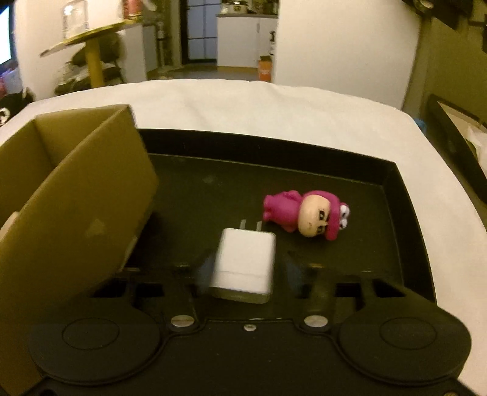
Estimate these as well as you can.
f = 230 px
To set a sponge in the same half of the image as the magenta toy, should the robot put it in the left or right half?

right

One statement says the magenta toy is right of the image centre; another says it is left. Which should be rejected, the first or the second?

the second

